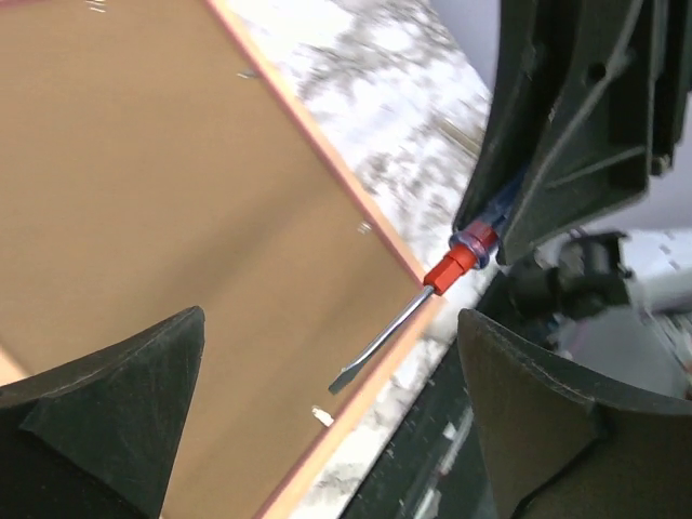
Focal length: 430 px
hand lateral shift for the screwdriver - right by 6.0 centimeters
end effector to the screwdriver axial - 4.4 centimeters
